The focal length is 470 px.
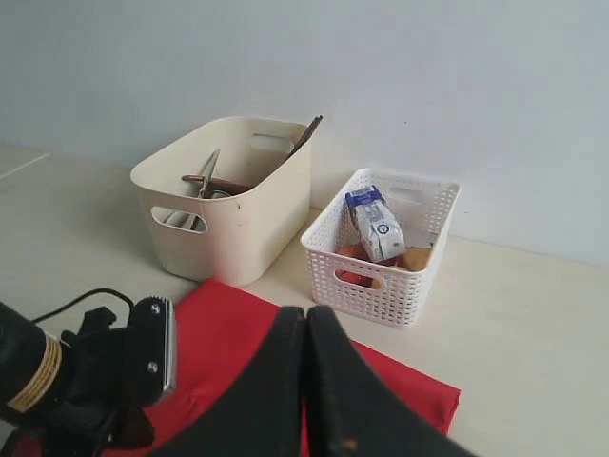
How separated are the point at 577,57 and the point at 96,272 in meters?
0.646

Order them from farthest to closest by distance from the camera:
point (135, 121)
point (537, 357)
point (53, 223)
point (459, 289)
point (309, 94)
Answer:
point (135, 121), point (53, 223), point (309, 94), point (459, 289), point (537, 357)

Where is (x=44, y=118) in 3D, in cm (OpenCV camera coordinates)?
(-53.5, -19.0, 98.1)

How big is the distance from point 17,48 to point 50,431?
2.788ft

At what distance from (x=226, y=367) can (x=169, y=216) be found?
211 mm

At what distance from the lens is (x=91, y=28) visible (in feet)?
2.598

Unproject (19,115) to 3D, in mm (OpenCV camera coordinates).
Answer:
(-606, -203, 1015)

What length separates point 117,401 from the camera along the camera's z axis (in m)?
0.311

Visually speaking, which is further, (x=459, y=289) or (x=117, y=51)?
(x=117, y=51)

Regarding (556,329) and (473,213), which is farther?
(473,213)

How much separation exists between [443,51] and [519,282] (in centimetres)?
30.1

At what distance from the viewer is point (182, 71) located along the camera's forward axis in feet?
2.479

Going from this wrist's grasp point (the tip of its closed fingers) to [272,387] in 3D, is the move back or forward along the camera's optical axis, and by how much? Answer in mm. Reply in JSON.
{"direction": "back", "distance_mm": 41}

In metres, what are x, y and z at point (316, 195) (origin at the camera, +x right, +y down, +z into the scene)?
(0.023, -0.024, 0.767)

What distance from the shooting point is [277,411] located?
7.2cm

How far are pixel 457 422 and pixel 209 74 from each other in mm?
580

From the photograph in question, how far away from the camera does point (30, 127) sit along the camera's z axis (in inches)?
40.05

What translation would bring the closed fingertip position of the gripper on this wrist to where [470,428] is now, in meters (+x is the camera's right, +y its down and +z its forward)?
(0.154, 0.168, 0.313)

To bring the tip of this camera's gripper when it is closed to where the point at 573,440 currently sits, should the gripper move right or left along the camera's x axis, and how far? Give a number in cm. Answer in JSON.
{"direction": "right", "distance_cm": 24.1}

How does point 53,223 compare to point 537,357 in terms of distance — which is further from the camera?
point 53,223

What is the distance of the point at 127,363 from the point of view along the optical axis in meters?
0.309

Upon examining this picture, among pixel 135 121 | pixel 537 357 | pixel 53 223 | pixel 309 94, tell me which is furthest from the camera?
pixel 135 121

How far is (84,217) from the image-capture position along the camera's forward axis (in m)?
0.780

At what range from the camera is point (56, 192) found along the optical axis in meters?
0.858

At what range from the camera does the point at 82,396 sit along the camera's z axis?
11.59 inches

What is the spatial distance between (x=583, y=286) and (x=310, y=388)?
0.604 metres

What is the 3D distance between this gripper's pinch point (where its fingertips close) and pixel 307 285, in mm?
494
